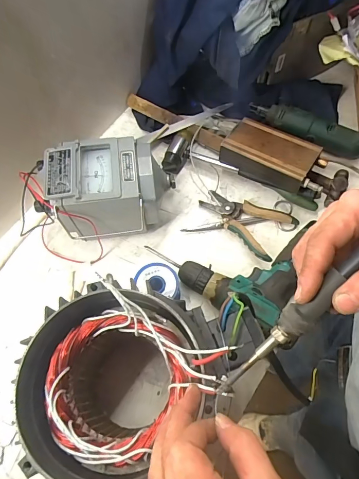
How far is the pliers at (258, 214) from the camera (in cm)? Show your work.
Edges: (199, 200), (269, 257)
True span across the line of sight ≈ 15.3 cm
Span in the image = √((269 - 199)² + (257 - 200)²) = 90 px
Focal length ≈ 330 px
Distance = focal length · true span / span in the image = 330 · 15.3 / 90 = 56.1 cm
